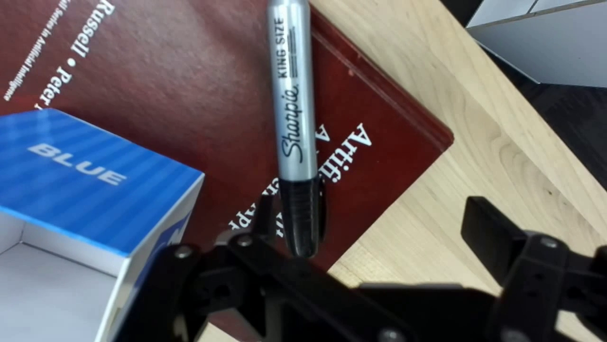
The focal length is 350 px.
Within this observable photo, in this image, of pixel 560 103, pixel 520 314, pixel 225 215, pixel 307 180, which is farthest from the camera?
pixel 560 103

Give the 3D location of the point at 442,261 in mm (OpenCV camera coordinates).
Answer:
(104, 68, 264)

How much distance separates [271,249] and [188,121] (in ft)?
0.371

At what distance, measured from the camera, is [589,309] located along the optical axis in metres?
0.113

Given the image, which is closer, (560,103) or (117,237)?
(117,237)

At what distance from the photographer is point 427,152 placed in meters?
0.199

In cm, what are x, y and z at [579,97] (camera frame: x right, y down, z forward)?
(85.6, -23.3, 109.0)

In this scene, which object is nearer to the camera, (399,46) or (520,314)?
(520,314)

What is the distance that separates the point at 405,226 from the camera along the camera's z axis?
0.839ft

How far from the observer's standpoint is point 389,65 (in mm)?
223

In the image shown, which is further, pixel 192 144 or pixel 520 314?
pixel 192 144

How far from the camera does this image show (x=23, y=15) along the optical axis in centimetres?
17.8

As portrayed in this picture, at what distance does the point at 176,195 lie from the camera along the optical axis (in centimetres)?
16.7

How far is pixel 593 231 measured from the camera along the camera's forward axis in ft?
0.850

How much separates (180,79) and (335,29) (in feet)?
0.284

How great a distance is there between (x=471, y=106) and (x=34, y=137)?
24.5 centimetres

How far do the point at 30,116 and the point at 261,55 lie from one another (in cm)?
11.8

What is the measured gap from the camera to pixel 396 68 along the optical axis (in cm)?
22.3

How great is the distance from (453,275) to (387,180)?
0.388 feet

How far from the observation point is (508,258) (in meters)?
0.127

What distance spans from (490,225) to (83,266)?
0.753 feet

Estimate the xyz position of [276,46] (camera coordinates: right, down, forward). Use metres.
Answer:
(-0.014, -0.059, 0.165)

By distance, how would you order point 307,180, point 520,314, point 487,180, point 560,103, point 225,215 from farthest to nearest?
point 560,103, point 487,180, point 225,215, point 307,180, point 520,314
